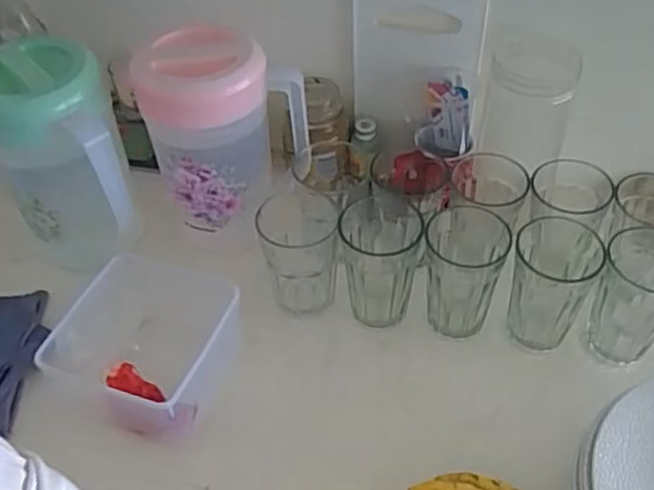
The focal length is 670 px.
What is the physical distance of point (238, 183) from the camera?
690 millimetres

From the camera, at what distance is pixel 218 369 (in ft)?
2.030

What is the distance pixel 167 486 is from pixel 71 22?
540 millimetres

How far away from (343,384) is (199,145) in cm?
26.5

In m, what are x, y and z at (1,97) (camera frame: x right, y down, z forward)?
(-0.283, -0.129, 0.601)

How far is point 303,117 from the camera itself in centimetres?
69.3

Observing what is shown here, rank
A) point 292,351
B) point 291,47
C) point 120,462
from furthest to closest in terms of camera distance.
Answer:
point 291,47
point 292,351
point 120,462

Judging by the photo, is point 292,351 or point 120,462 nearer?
point 120,462

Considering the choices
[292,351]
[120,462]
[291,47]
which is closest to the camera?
[120,462]

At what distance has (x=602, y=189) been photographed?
681mm

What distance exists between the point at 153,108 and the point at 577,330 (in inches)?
18.09

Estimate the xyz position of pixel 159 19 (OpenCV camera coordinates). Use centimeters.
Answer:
(-18.9, -25.5, 77.0)

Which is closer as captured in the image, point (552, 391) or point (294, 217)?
point (552, 391)

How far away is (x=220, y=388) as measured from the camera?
624 millimetres

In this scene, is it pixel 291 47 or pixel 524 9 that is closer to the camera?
pixel 524 9

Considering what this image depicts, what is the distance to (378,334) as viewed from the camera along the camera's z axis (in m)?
0.683

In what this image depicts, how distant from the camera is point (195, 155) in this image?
65.1 centimetres

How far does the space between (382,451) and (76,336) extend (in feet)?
0.957

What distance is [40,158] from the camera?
0.635 m

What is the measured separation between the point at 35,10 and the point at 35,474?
59.4 centimetres

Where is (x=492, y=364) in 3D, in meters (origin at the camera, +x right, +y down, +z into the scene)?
(0.163, 0.118, 0.657)

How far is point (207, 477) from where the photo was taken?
58.9 centimetres

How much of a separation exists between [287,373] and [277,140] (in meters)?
0.331
